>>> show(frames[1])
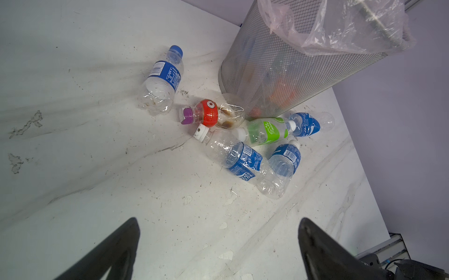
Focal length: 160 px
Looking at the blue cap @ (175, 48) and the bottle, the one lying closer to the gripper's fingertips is the bottle.
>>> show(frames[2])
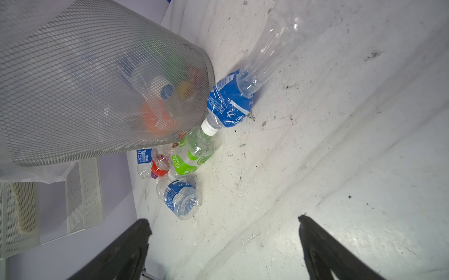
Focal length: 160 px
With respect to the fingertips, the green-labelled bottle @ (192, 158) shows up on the left side of the frame.
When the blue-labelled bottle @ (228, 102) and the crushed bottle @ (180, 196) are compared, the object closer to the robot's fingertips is the blue-labelled bottle.
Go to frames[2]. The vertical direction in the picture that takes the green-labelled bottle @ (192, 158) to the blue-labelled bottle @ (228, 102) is up.
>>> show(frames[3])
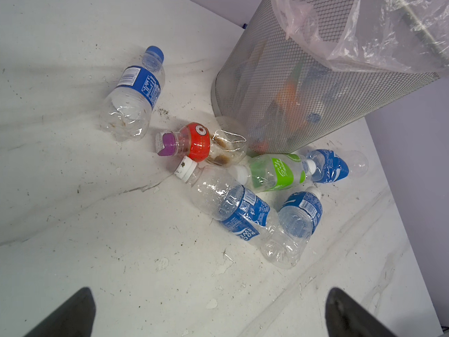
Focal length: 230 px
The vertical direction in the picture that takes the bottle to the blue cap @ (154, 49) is up.
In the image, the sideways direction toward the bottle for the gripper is left.
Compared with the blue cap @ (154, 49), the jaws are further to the right in the image.
